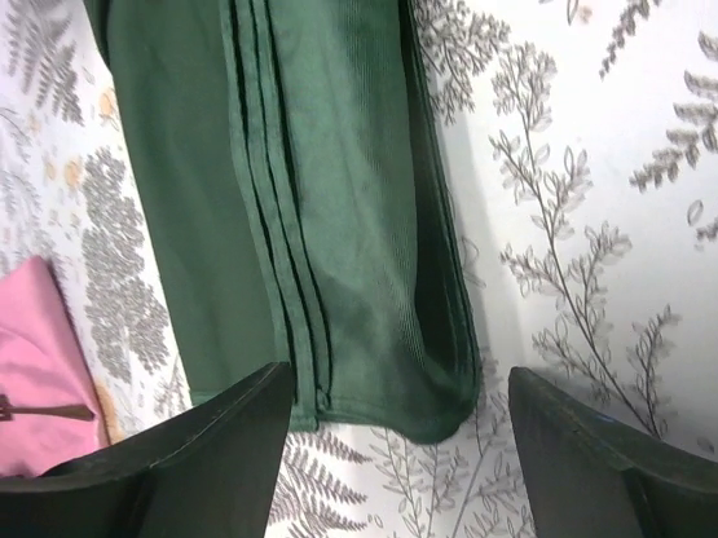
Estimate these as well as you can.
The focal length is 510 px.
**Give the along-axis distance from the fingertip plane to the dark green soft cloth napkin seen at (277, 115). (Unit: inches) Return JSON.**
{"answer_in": 3.3}

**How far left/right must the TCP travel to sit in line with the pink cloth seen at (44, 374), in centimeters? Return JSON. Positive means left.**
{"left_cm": 24.5}

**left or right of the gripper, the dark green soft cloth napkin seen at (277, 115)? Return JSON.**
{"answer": "left"}

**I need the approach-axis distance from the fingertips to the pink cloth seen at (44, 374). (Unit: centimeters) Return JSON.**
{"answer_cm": 10.5}

